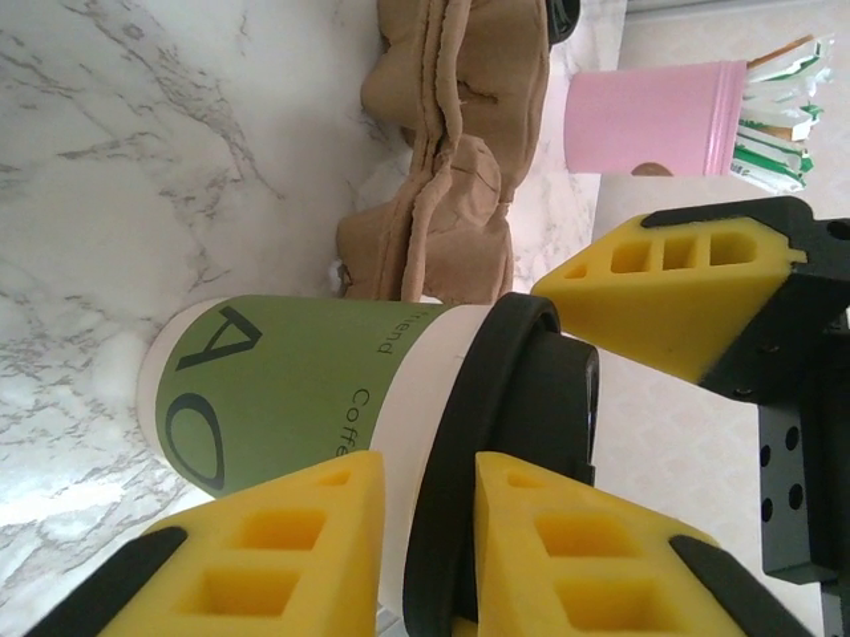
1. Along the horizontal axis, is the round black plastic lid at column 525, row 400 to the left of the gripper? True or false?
false
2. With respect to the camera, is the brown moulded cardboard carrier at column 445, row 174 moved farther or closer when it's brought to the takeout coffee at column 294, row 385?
closer
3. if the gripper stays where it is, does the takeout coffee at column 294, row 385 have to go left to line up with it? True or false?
false
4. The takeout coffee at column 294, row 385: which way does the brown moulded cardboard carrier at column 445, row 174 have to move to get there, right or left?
left
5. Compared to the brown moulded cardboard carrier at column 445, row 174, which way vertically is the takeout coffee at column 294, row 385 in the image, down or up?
down
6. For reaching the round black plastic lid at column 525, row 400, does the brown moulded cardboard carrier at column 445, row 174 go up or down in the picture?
down
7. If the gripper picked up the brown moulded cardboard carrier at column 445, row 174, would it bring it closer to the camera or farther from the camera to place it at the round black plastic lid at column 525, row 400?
closer
